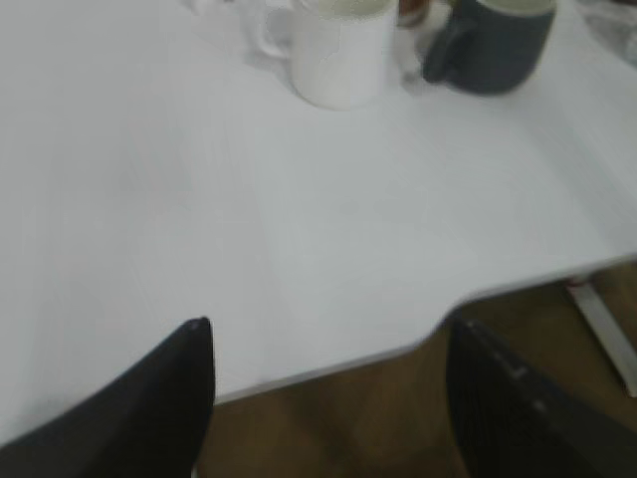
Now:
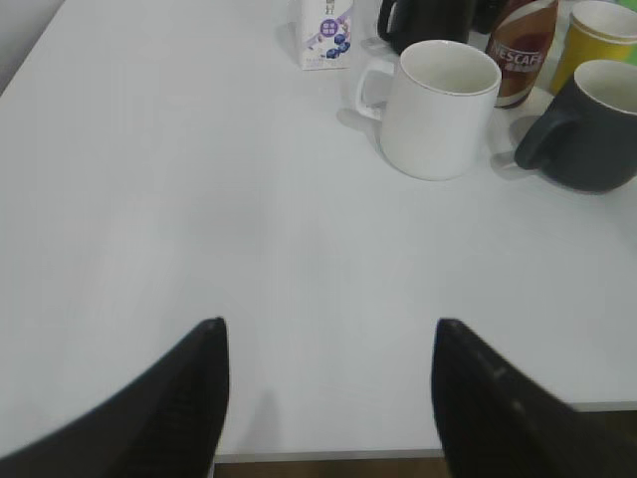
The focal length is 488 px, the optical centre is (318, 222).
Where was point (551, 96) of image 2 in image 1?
[450, 7]
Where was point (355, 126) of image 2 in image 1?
[264, 67]
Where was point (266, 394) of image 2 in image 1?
[227, 344]
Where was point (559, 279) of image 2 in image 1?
[477, 183]
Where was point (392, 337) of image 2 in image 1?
[336, 266]
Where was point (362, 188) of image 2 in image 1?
[283, 130]
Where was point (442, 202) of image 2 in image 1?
[361, 130]
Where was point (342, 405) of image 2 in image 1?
[301, 338]
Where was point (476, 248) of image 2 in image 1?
[399, 168]
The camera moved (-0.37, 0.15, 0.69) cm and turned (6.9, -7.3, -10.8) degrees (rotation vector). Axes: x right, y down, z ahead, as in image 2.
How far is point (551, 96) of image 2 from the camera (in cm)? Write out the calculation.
Match in image 1: (450, 7)
Lens distortion: small
With the camera's turn undone = (450, 7) rotated by (-6.9, 7.3, 10.8) degrees = (545, 99)
Disparity in x = 545 - 551 = -6 px, too small to triangulate
Depth ~ 53.1 cm
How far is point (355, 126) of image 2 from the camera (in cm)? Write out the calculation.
Match in image 1: (264, 67)
Lens distortion: small
With the camera's turn undone = (264, 67) rotated by (-6.9, 7.3, 10.8) degrees = (350, 128)
Disparity in x = 350 - 355 = -5 px, too small to triangulate
Depth ~ 47.0 cm
